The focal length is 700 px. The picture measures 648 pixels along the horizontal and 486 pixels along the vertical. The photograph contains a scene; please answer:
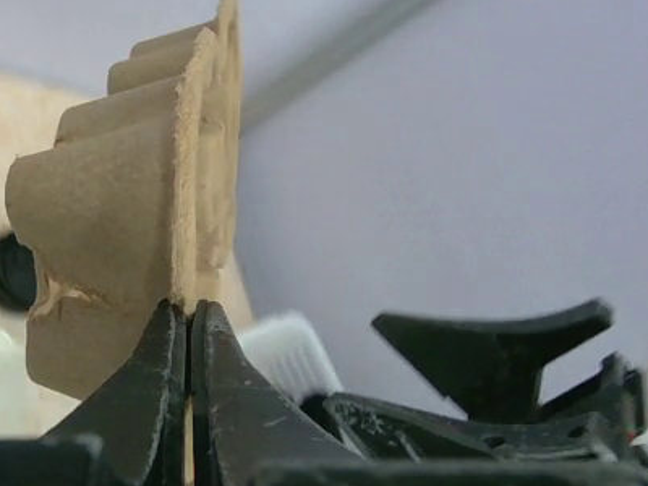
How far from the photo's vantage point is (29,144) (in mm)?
794

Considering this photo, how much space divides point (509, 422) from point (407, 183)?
23.38 inches

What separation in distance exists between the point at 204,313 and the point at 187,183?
0.026 m

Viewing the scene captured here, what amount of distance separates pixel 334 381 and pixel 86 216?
30.78 inches

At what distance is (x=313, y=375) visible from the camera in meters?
0.909

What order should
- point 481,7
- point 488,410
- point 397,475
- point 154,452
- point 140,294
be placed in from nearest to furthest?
1. point 397,475
2. point 154,452
3. point 140,294
4. point 488,410
5. point 481,7

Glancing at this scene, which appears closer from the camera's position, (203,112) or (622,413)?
(203,112)

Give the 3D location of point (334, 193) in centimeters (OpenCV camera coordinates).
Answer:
(1.1, -7.2, 103.1)

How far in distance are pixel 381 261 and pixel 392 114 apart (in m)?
0.201

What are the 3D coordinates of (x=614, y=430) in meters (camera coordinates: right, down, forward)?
(0.119, 0.078, 0.321)

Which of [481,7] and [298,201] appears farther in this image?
[298,201]

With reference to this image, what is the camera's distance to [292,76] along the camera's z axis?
3.445ft

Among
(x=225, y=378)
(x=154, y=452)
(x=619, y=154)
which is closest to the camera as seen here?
(x=154, y=452)

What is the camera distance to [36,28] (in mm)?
761

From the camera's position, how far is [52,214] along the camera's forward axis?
14.8 centimetres

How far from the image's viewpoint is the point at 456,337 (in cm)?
41.2

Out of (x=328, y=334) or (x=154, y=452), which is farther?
(x=328, y=334)

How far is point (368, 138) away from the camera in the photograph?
100.4 centimetres

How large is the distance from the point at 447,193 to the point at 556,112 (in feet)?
0.513

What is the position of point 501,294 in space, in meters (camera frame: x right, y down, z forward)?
(0.207, 0.061, 0.896)

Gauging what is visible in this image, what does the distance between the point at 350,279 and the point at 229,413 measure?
923mm

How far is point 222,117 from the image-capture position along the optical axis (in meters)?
0.178

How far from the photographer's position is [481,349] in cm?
41.1
